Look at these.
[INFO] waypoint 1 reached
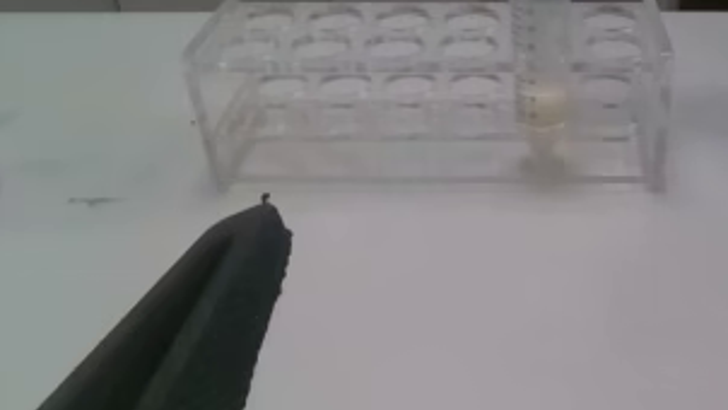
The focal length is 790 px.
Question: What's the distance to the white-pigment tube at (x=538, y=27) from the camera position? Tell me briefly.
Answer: 37.3 cm.

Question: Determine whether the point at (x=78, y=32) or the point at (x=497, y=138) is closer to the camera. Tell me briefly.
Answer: Closer: the point at (x=497, y=138)

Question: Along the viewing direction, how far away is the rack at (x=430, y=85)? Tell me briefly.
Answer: Looks like 40.0 cm.

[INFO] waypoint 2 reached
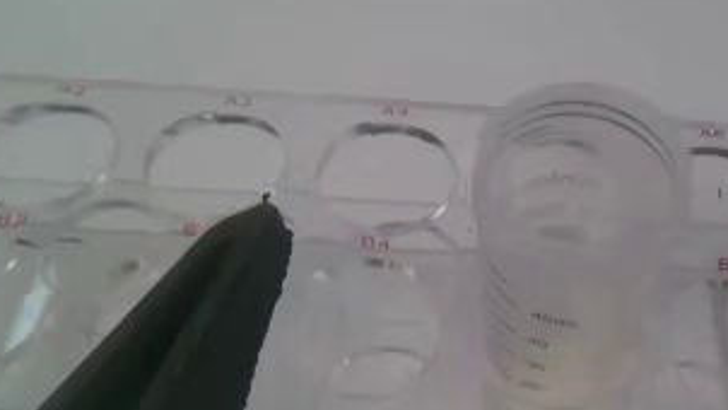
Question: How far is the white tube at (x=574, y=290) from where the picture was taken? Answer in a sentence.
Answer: I'd say 11.8 cm.

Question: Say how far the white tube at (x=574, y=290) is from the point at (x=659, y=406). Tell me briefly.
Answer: Straight line: 7.9 cm.

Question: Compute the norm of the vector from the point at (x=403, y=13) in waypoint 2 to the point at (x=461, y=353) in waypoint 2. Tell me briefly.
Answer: Around 17.4 cm, point to point.

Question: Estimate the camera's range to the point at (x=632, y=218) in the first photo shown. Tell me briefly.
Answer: Around 37.5 cm.

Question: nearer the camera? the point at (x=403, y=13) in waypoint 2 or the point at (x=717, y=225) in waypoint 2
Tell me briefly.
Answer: Should be the point at (x=717, y=225) in waypoint 2.

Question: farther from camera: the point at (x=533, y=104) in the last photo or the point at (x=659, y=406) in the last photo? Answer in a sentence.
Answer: The point at (x=659, y=406) in the last photo sits farther back.

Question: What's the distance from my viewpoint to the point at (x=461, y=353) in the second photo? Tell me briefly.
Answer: Depth: 16.3 cm.

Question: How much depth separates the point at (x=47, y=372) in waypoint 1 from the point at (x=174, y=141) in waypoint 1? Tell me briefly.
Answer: 15.0 cm more distance.

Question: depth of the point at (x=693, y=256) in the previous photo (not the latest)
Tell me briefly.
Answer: Around 34.4 cm.

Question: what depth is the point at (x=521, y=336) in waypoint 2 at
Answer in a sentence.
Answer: That's 13.2 cm.

